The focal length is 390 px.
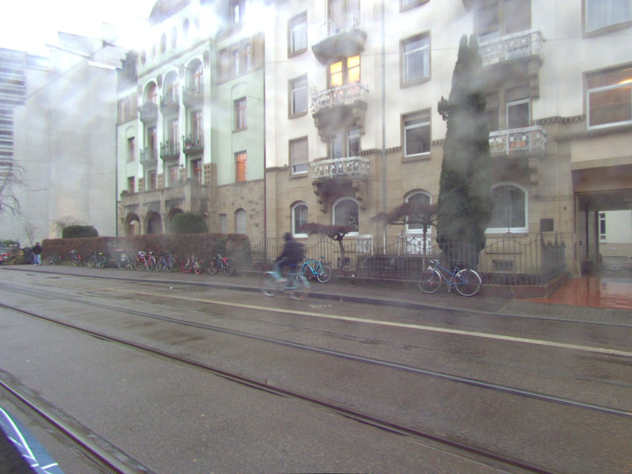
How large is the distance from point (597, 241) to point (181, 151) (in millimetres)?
28645

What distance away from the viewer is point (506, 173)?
1521cm

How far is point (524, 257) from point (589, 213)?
787cm

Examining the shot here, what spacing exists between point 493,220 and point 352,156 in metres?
10.8

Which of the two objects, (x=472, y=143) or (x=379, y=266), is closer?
(x=472, y=143)

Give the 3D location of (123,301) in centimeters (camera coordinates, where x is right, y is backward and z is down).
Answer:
(-513, -1075, 167)

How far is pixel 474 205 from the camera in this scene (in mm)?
10938

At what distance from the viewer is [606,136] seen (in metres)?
13.3

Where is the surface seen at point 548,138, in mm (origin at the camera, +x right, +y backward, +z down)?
(8617, -14302, -3533)

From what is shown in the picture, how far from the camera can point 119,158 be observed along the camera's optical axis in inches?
1447

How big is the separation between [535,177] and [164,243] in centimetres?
1743

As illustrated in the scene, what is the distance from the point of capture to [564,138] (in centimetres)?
1399

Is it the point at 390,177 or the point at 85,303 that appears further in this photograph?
the point at 390,177

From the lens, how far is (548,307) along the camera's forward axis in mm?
8923

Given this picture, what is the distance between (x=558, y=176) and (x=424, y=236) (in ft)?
17.2

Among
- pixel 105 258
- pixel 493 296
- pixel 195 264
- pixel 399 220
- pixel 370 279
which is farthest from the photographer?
pixel 105 258

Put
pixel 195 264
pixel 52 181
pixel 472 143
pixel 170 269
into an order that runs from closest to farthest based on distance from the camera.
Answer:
pixel 472 143
pixel 195 264
pixel 170 269
pixel 52 181

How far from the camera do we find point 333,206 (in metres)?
21.0

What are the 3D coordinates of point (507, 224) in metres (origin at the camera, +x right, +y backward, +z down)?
(7.81, -15.79, -0.48)

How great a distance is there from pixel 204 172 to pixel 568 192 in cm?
2182

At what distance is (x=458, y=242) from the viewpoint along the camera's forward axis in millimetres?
11155

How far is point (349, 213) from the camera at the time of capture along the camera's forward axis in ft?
79.0

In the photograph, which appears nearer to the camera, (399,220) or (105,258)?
(399,220)
